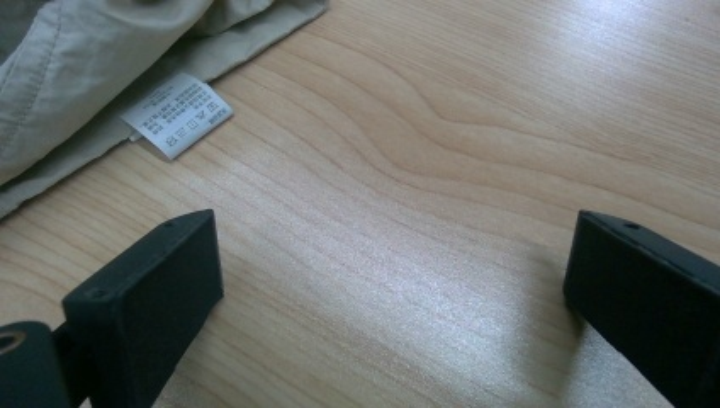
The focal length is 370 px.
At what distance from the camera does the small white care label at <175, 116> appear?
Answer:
4.7 inches
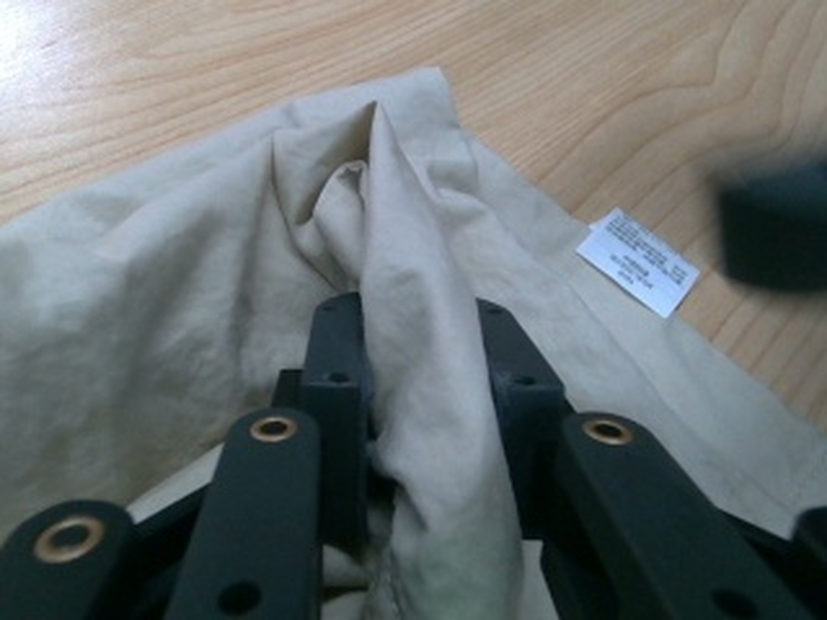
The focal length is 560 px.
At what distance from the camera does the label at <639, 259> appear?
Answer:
5.6 inches
